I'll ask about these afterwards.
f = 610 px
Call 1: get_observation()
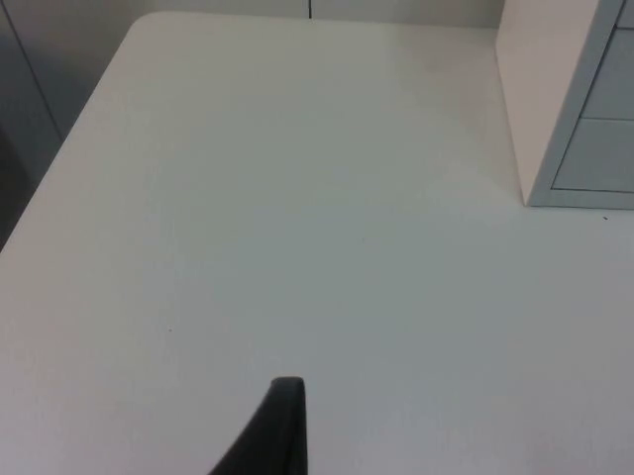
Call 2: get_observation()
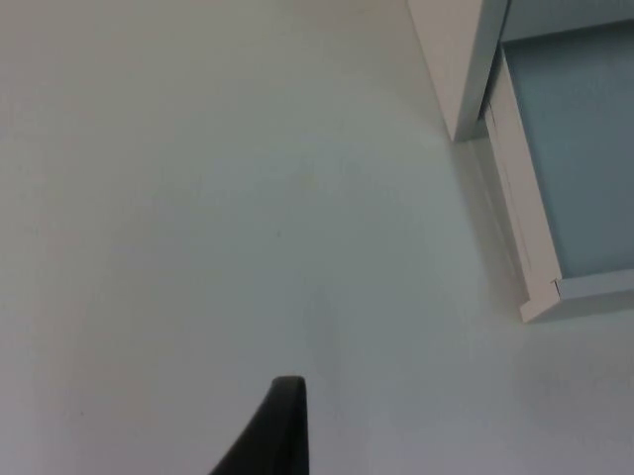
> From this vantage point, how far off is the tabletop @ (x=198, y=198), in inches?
17.7 inches
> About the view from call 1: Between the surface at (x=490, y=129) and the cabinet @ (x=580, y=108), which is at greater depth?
The surface at (x=490, y=129)
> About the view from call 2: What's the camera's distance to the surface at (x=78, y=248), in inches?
17.2 inches
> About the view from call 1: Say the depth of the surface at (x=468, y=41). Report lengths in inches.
27.8 inches
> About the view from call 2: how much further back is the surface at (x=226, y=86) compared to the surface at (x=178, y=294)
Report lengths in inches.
3.0 inches
